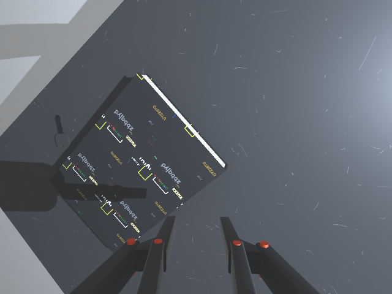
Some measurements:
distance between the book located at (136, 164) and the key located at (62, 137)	129 millimeters
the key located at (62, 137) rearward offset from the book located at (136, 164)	41 millimeters
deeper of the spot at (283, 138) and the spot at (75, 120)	the spot at (75, 120)
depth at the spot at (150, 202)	263 millimeters
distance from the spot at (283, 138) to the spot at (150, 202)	175 millimeters
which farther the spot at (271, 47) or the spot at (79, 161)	the spot at (79, 161)
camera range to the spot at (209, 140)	245 millimeters
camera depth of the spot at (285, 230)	247 millimeters
